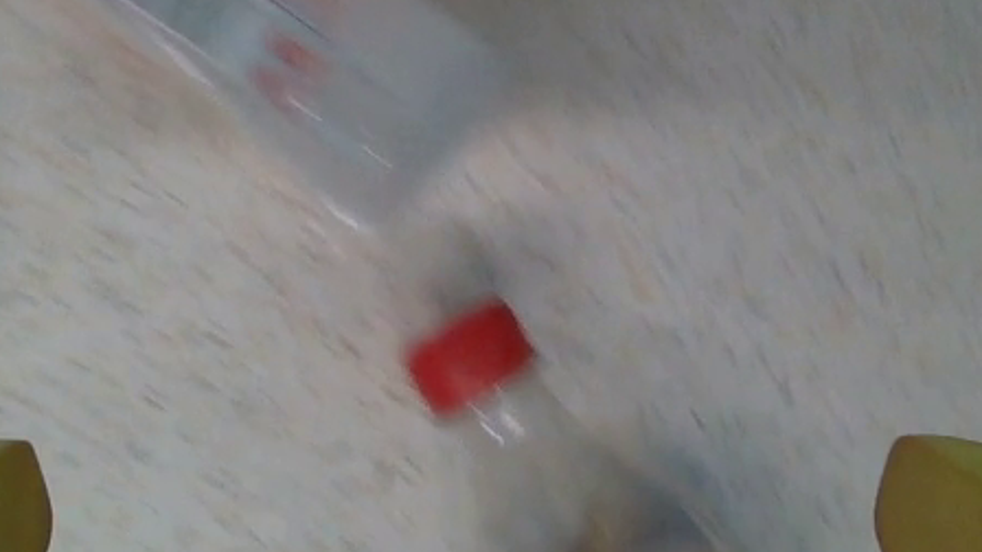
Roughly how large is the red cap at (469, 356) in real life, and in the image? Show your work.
Actual size ≈ 2.9 cm
Edges: (417, 388), (521, 326)
Size in the image = sqrt((521 - 417)^2 + (388 - 326)^2) = 121 px
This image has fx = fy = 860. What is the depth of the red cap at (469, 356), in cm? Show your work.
Distance from the camera = focal length * actual size / size in the image = 860 * 2.9 / 121 = 20.6 cm
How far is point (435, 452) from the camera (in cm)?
23.1
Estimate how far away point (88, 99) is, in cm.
23.4
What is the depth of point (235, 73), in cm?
18.7
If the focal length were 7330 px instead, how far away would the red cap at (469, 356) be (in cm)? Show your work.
Distance from the camera = focal length * actual size / size in the image = 7330 * 2.9 / 121 = 175.7 cm
